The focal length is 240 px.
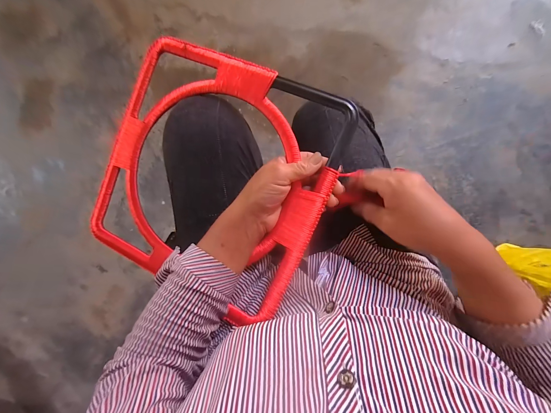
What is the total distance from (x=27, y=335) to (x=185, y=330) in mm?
1039

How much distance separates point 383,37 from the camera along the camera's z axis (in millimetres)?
717

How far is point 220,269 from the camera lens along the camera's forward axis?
11.44 inches

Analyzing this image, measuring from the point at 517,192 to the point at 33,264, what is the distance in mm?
1629

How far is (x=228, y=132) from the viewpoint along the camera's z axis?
0.331 m

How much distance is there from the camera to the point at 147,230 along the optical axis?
373 mm

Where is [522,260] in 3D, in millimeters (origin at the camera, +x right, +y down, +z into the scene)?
(556, 121, 545)

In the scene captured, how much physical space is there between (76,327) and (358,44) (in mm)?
1366

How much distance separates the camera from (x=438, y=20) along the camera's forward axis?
0.697 m

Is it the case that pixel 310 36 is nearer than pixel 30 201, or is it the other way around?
pixel 310 36

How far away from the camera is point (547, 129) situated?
0.653 m

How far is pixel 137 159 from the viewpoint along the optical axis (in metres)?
0.374

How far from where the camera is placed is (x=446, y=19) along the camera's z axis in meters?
0.695

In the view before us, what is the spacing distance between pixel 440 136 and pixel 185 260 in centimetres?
74.8

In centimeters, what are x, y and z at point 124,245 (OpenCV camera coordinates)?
(-23.2, 5.9, 37.2)

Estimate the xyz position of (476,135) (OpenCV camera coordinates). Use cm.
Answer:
(55.1, -19.4, 66.4)

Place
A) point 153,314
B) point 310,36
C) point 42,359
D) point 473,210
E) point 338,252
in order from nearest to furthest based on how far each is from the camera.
point 153,314 → point 338,252 → point 473,210 → point 310,36 → point 42,359

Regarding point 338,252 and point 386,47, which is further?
point 386,47

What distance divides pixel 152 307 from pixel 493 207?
834 millimetres

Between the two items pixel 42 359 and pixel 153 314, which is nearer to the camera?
pixel 153 314

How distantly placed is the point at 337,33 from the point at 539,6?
0.548 metres

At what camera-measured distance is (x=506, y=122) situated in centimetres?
65.4

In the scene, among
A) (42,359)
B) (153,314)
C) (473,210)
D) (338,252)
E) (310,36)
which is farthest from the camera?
(42,359)
